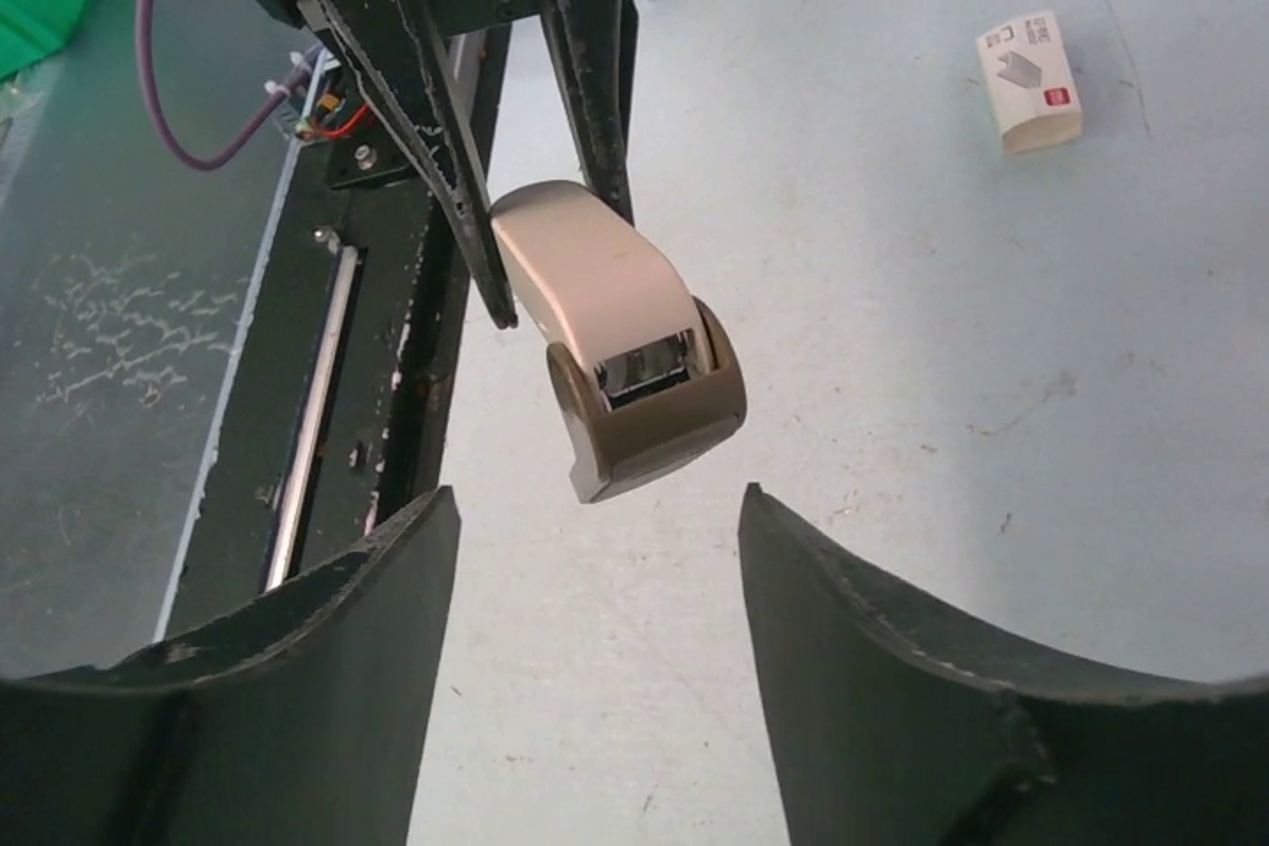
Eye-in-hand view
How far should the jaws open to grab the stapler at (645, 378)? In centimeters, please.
2.6
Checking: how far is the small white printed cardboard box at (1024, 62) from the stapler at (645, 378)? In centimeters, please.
28.3
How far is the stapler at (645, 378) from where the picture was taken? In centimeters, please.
12.4
